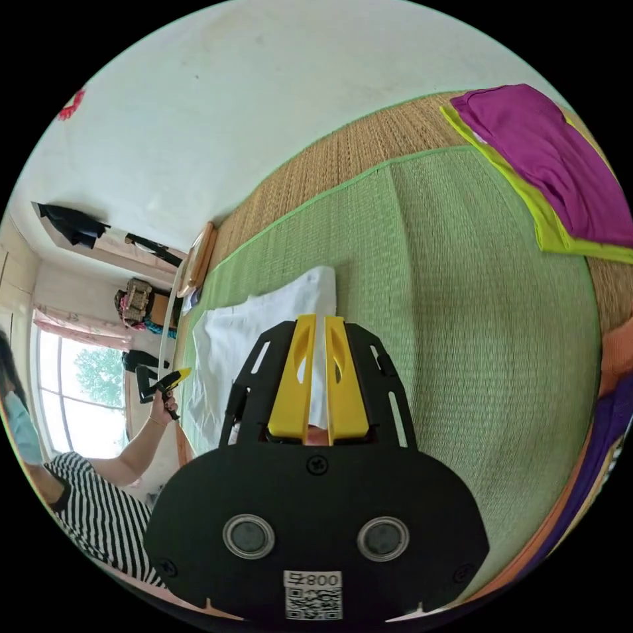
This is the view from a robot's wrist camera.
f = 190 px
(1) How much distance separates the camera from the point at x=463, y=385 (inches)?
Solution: 5.4
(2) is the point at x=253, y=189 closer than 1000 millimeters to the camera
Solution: yes
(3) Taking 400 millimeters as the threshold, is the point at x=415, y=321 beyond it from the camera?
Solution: no
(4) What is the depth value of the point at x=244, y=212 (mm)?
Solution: 626
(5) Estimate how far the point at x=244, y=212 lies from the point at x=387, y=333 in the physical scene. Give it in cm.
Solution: 69.8
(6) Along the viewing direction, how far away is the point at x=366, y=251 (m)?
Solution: 0.245
